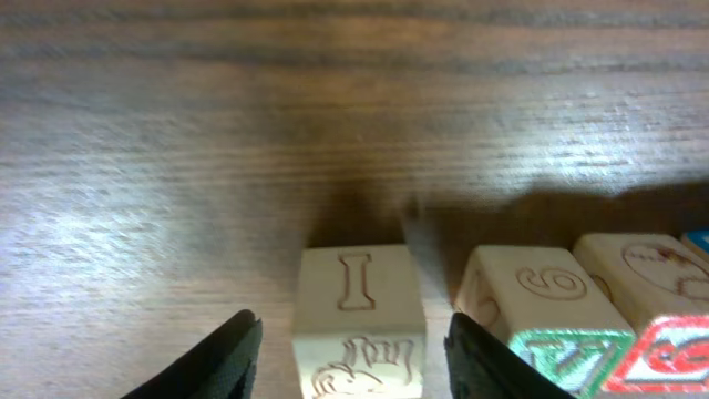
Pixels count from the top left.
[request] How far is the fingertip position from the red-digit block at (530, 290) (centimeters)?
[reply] The red-digit block at (530, 290) is 4.7 centimeters away.
